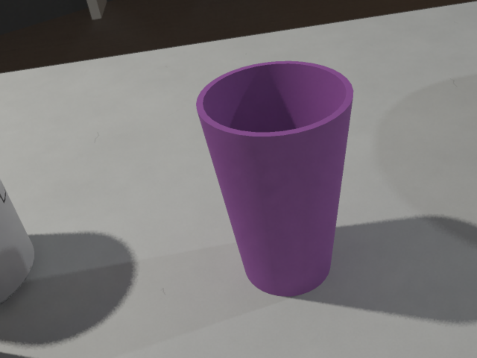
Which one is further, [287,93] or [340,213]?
[340,213]

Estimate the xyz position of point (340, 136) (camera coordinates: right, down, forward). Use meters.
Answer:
(0.042, -0.017, 0.212)

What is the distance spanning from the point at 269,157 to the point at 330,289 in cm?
9.8

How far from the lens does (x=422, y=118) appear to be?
38.7 centimetres

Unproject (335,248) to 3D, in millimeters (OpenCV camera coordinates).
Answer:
(54, 39, 289)

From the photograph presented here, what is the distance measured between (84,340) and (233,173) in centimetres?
12.0

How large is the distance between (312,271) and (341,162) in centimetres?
6.2

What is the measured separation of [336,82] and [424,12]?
1.271 ft

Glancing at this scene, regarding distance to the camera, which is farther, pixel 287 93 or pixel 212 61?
pixel 212 61

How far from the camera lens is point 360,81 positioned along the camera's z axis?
44.6 cm

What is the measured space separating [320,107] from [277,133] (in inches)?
2.31

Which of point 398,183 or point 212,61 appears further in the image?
point 212,61

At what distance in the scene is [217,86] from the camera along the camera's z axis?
23.9cm

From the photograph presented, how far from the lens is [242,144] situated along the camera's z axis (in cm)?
20.2

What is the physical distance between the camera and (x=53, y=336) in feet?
0.861

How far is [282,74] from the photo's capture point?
249 millimetres

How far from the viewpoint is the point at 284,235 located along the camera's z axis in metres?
0.234

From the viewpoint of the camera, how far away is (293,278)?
25.6 centimetres

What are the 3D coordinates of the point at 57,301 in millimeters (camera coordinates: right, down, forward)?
(-99, 67, 281)

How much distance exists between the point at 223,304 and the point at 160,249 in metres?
0.059

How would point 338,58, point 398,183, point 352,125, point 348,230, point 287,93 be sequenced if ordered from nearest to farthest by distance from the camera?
1. point 287,93
2. point 348,230
3. point 398,183
4. point 352,125
5. point 338,58

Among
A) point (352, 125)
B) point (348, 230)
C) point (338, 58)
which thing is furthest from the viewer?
point (338, 58)

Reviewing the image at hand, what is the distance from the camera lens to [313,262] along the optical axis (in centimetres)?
25.2
